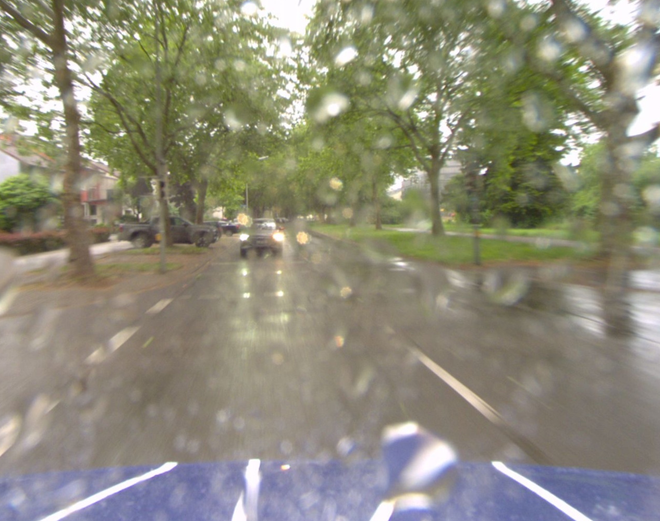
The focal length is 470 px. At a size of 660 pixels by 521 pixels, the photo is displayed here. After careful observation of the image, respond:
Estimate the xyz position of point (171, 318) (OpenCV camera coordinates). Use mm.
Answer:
(-2859, 1017, 8116)

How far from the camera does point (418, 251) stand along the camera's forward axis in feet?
68.3

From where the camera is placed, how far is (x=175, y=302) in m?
9.77

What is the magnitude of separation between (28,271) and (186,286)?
6.97m

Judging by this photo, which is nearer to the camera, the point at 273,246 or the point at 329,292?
the point at 329,292

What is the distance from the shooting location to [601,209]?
1415cm

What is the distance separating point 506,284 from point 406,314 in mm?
4769

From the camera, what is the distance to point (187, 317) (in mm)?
8231

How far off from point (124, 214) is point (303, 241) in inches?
846

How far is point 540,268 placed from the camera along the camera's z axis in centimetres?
1477

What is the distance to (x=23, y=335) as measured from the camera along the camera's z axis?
22.7 feet

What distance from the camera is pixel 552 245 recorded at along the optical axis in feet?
74.6

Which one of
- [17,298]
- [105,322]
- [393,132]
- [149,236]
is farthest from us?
[393,132]

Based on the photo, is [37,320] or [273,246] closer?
[37,320]

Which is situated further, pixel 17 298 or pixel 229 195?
pixel 229 195

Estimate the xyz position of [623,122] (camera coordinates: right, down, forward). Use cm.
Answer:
(725, -358, 1320)

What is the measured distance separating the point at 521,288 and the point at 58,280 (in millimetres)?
11352

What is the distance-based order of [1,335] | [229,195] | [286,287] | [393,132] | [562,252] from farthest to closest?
1. [229,195]
2. [393,132]
3. [562,252]
4. [286,287]
5. [1,335]

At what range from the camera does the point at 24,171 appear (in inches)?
1227

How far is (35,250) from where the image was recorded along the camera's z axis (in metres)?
20.7

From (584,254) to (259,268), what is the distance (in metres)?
10.9

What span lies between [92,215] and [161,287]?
121ft

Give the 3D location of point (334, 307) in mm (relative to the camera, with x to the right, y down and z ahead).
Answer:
(-22, 874, 9336)
